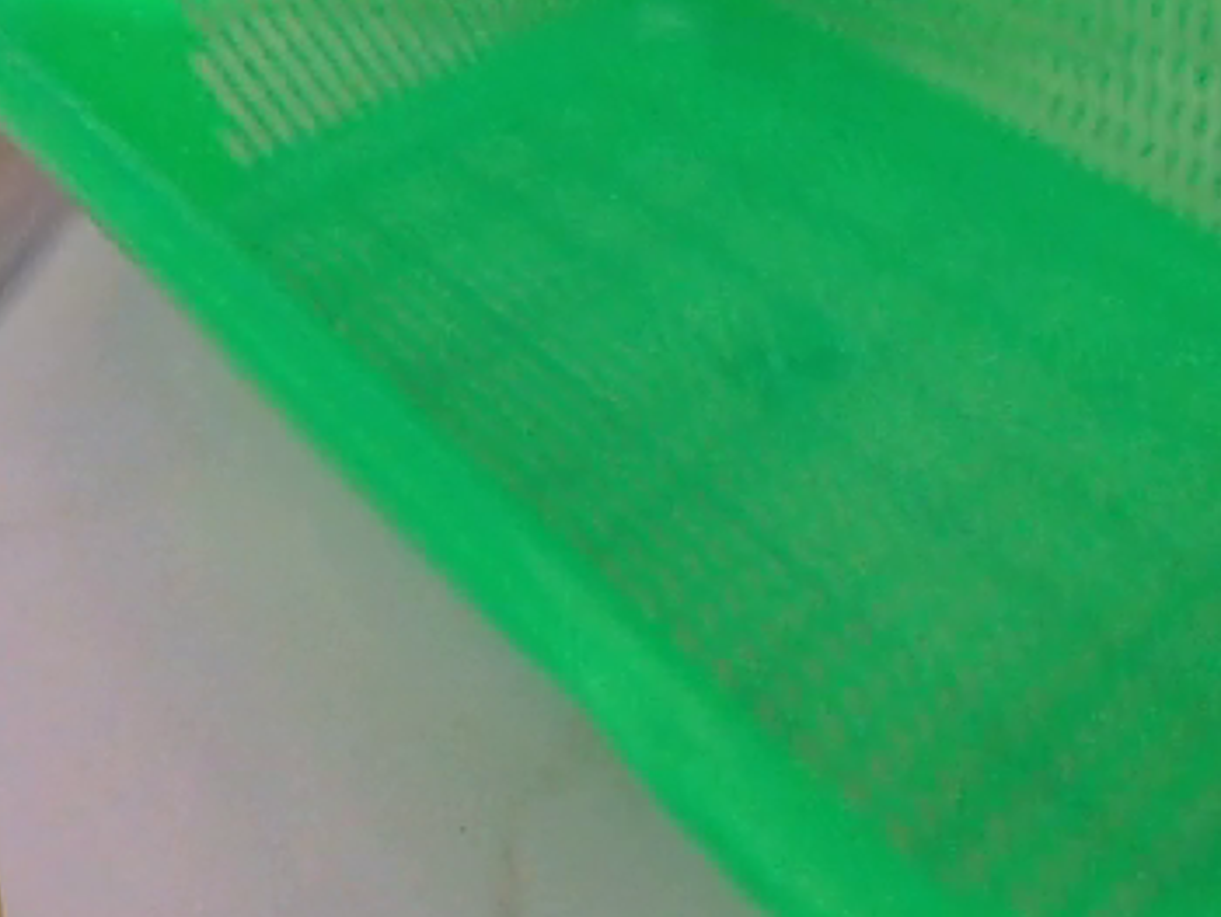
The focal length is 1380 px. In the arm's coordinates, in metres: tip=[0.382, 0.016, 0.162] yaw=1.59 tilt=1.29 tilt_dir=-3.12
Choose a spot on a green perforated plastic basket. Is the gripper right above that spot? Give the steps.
Green perforated plastic basket: at (929, 388)
Spot straight below the gripper: below the image
Gap right in the image ≈ 0.061 m
Gap up in the image ≈ 0.192 m
Image right, in the arm's axes = (cos(yaw), sin(yaw)) = (cos(1.59), sin(1.59)) = (-0.019, 1.000)
Image up, in the arm's axes = (-sin(yaw), cos(yaw)) = (-1.000, -0.019)
Move = gap right × image right + gap up × image up = 0.061 × (-0.019, 1.000) + 0.192 × (-1.000, -0.019) = (-0.193, 0.057) m
Goal = tip + move = (0.382, 0.016) + (-0.193, 0.057) = (0.189, 0.073) m
Length of the move = √((-0.193)² + 0.057²) = 0.201 m
Lined up (within 0.02 m)? 0.201 ≥ 0.02, so no
